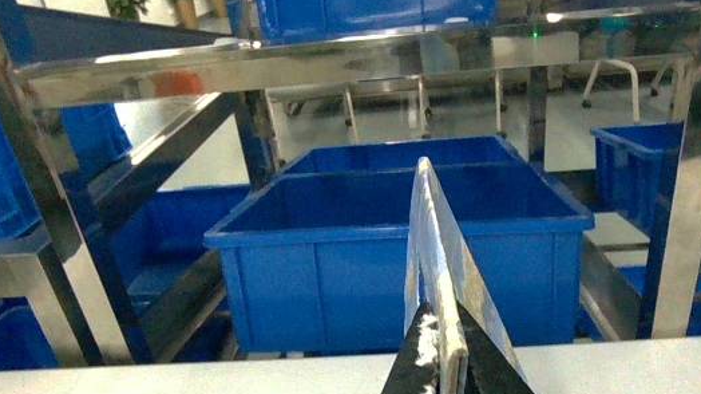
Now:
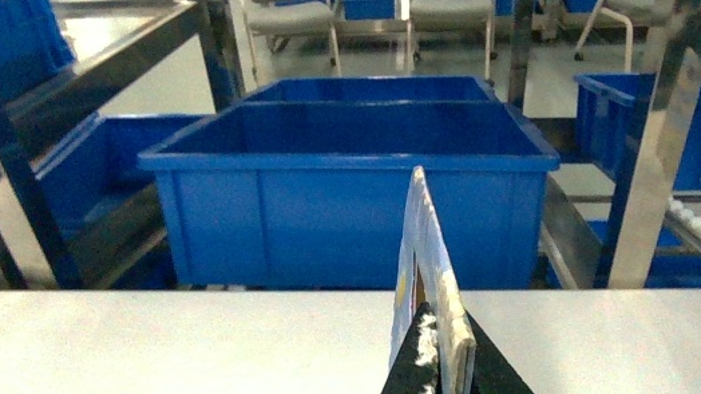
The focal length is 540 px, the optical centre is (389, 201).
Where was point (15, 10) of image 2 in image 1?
[85, 107]
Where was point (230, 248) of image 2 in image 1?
[289, 316]
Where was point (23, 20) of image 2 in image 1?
[91, 115]
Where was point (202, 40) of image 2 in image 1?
[237, 114]
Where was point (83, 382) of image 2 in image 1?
out of view
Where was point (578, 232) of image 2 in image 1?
[613, 283]
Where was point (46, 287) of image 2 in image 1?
[121, 362]
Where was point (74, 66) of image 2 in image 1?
[132, 152]
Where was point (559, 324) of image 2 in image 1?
[611, 375]
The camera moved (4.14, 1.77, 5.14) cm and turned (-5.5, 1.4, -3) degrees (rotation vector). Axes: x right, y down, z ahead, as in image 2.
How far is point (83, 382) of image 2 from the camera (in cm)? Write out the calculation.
Match in image 1: out of view, so can't triangulate
Depth by eye ~ 49.6 cm
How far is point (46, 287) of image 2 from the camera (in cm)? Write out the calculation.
Match in image 1: (121, 362)
Lens distortion: small
Without the rotation = (121, 362) rotated by (5.5, -1.4, 3) degrees = (104, 294)
Disparity in x = 104 - 46 = 58 px
Pixels from centre = 104 - 389 = -285 px
Depth = (focal length * move right - pixels from centre * move ahead) / disparity = (540 * 4.14 - (-285) * 5.14) / 58 = (2235.6 - (-1464.9)) / 58 = 3700.5 / 58 = 63.8 cm
